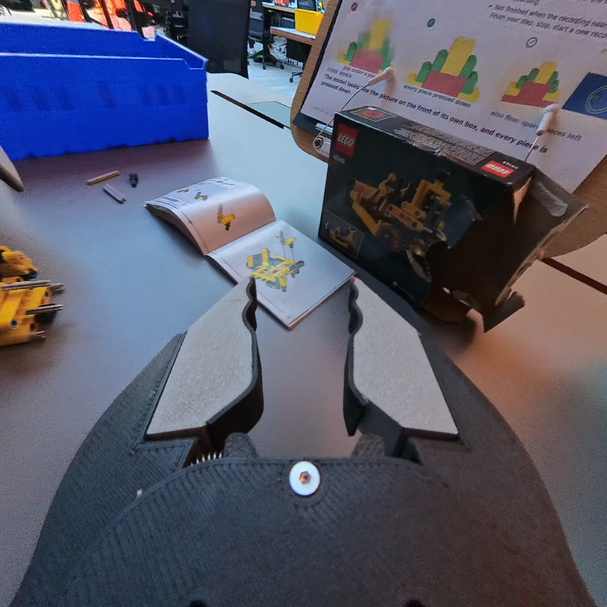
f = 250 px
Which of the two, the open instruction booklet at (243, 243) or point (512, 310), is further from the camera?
Measured from the camera, the farther of the open instruction booklet at (243, 243) and point (512, 310) is the open instruction booklet at (243, 243).
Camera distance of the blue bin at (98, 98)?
Along the camera's viewing axis, the blue bin at (98, 98) is 0.329 meters out.
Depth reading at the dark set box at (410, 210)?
The dark set box at (410, 210) lies at roughly 0.199 meters from the camera.
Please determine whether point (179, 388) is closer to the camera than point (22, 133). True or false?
true
